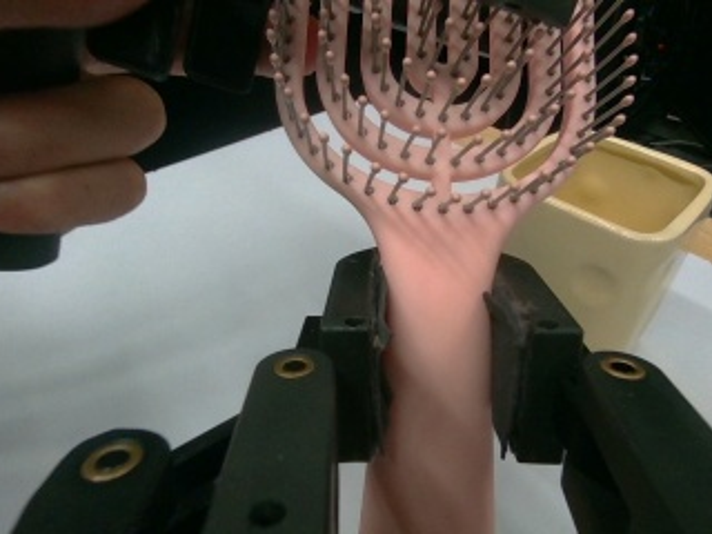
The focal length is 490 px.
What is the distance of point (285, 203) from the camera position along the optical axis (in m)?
0.41

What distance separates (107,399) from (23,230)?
17.9 cm

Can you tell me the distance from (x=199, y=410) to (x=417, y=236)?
0.21m

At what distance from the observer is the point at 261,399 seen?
2.51 inches

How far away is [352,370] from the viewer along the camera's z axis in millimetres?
73

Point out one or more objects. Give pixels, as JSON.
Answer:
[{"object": "pink hairbrush", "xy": [434, 134]}, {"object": "cream square cup", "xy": [624, 223]}]

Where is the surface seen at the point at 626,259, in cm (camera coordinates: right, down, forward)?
(11.1, -0.3, 19.1)

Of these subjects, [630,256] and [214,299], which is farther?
[214,299]

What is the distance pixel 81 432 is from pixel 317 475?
0.25 meters

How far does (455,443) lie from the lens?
0.270ft

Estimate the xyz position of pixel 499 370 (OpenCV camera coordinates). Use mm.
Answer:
(24, 18, 81)

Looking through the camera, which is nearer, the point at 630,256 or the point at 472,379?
the point at 472,379

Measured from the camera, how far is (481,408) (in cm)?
8.4

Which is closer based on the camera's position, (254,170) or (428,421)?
(428,421)

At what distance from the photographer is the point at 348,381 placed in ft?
0.24

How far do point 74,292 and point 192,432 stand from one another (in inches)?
5.97

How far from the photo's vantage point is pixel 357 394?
0.07 metres

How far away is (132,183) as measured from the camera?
128 millimetres
